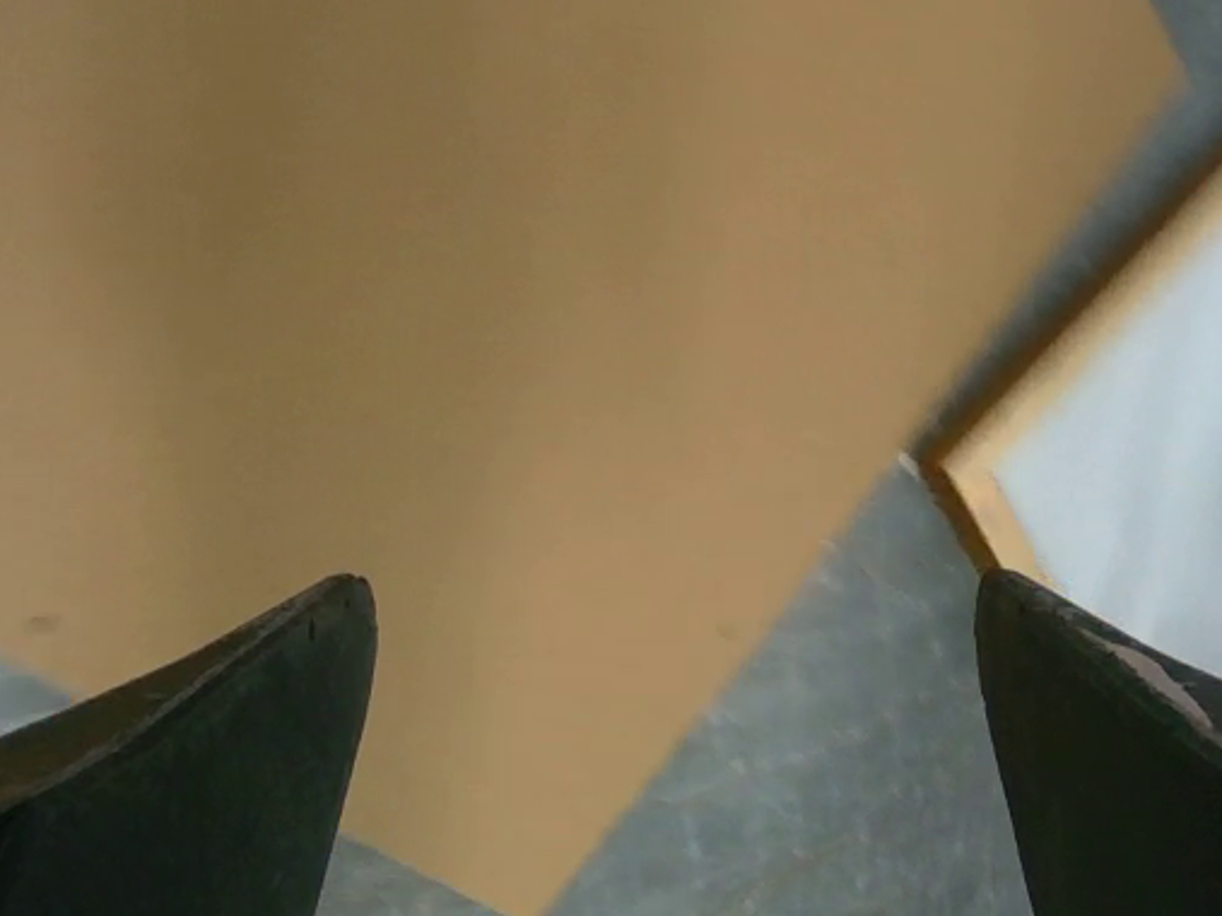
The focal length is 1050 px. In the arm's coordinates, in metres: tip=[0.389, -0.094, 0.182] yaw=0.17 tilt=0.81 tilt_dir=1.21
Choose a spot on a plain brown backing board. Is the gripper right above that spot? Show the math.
Plain brown backing board: at (266, 235)
Spot straight below the gripper: (395, 424)
Gap right in the picture: about -0.031 m
Gap up in the picture: about 0.052 m
Picture right, in the arm's axes = (cos(yaw), sin(yaw)) = (cos(0.17), sin(0.17)) = (0.986, 0.169)
Picture up, in the arm's axes = (-sin(yaw), cos(yaw)) = (-0.169, 0.986)
Move = gap right * picture right + gap up * picture up = -0.031 * (0.986, 0.169) + 0.052 * (-0.169, 0.986) = (-0.039, 0.046) m
Goal = tip + move = (0.389, -0.094) + (-0.039, 0.046) = (0.350, -0.048) m
Distance to move = sqrt((-0.039)^2 + 0.046^2) = 0.060 m
Lined up (within 0.02 m)? 0.060 >= 0.02, so no
